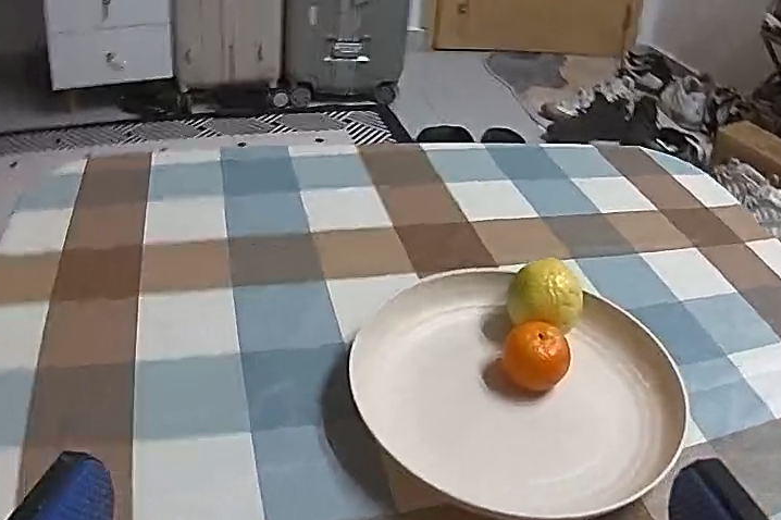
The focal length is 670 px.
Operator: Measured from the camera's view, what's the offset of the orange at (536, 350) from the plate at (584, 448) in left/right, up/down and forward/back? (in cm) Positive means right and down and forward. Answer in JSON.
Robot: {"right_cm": -2.5, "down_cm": -5.4, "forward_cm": 2.0}
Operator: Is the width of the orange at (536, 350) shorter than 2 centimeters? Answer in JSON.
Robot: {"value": false}
